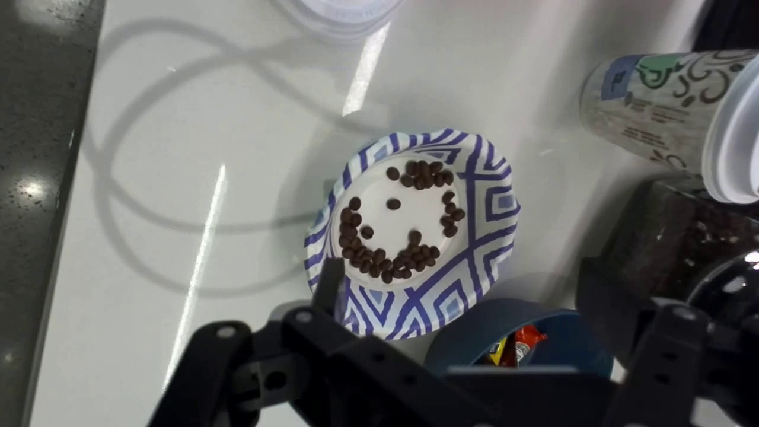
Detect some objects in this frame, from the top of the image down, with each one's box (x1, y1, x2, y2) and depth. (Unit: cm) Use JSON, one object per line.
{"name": "white plastic lid", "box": [701, 56, 759, 204], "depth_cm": 23.8}
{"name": "patterned paper plate", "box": [304, 129, 520, 339], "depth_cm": 32.6}
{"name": "clear coffee bean container", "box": [601, 178, 759, 301], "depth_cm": 34.3}

